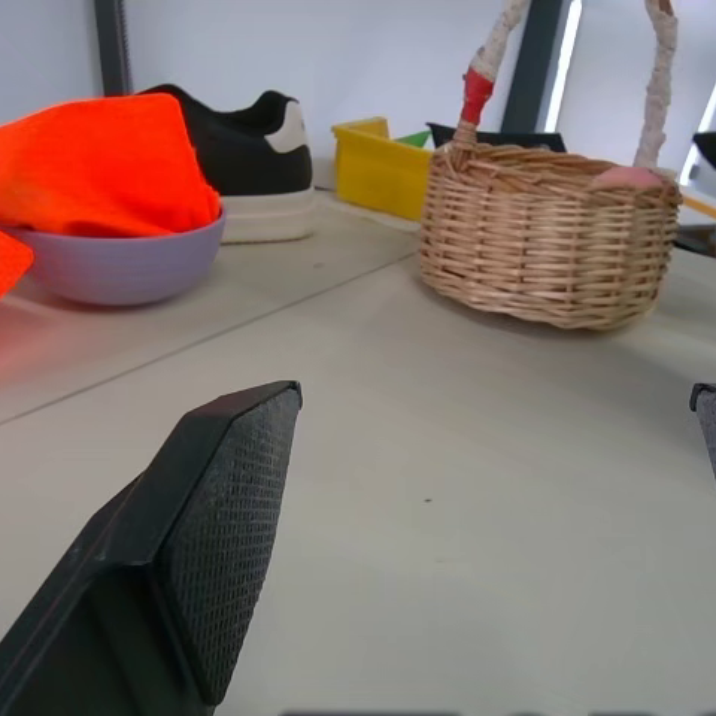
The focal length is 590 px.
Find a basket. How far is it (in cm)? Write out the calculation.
Location: (531, 242)
Endpoints: (452, 142), (681, 199)
Size in pixels = √((681 - 452)² + (199 - 142)²) = 236 px
Actual size ≈ 16.4 cm
Depth = focal length × actual size / size in pixels = 590 × 16.4 / 236 = 41.0 cm
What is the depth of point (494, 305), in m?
0.413
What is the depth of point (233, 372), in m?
0.318
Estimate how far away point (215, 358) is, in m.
0.329
